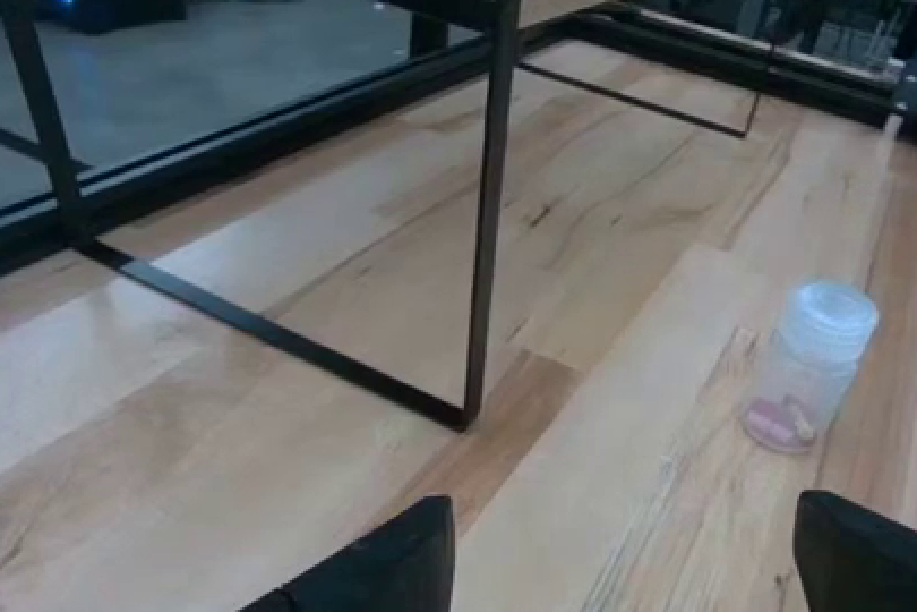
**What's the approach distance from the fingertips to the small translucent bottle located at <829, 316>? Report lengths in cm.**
15.9

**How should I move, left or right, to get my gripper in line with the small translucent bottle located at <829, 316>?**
right

